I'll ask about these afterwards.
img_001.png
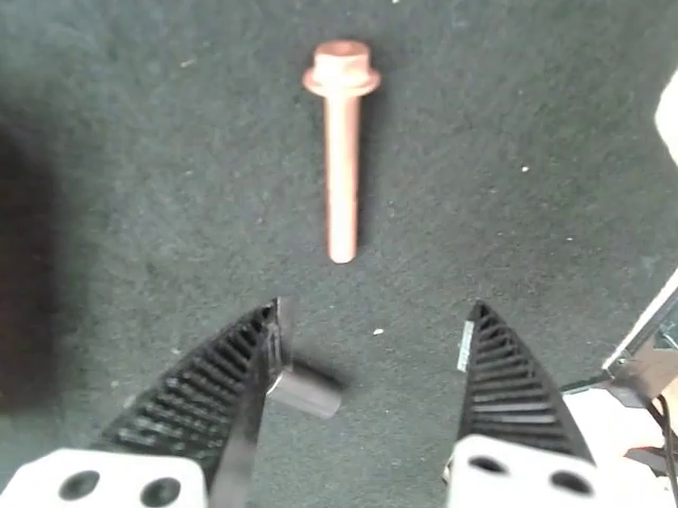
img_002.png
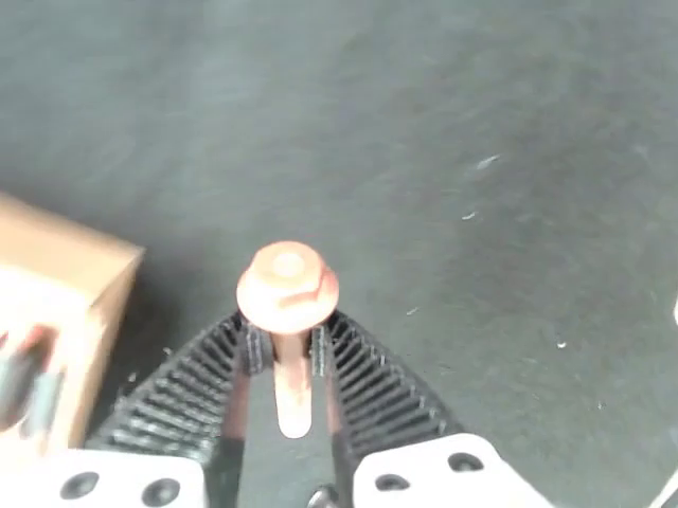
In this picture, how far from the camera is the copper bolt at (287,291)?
4.0 inches.
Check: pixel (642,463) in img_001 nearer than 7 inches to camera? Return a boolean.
False
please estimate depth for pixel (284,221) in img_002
6.4 inches.
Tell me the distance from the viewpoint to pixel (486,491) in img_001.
3.1 inches.
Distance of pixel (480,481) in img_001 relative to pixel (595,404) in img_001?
9.9 inches.
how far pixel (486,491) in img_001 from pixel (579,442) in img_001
0.9 inches.
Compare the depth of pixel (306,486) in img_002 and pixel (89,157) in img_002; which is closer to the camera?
Pixel (89,157) in img_002.
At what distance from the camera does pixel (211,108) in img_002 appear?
5.8 inches.
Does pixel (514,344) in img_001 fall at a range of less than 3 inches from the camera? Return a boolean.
False
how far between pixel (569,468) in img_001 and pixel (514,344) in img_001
1.4 inches.
